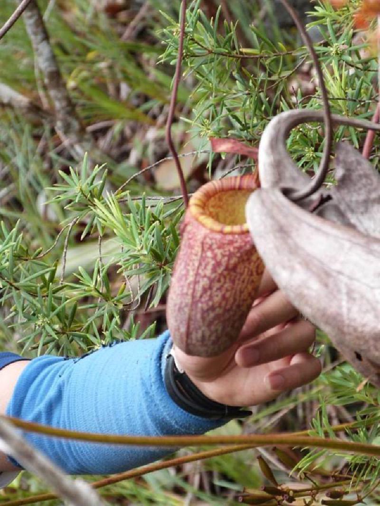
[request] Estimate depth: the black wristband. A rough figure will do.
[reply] approx. 72 cm
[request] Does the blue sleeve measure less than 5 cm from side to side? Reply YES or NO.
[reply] NO
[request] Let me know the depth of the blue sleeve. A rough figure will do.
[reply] approx. 79 cm
